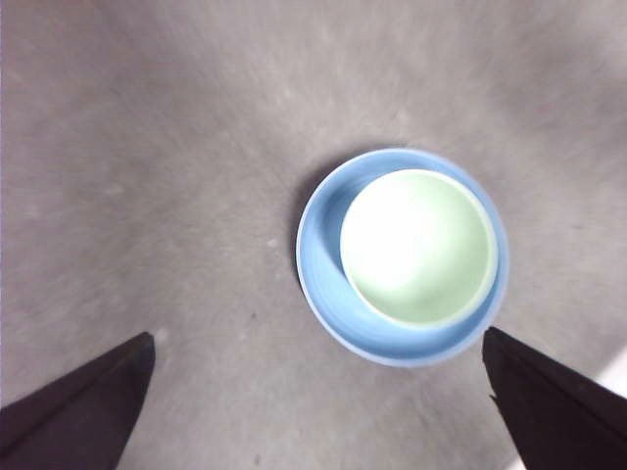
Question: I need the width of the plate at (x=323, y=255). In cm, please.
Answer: roughly 20 centimetres

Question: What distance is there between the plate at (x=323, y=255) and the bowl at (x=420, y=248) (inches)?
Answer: Estimated: 4 inches.

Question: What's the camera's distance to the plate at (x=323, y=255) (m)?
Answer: 0.42 metres.

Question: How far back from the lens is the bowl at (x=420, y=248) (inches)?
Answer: Maybe 17 inches.

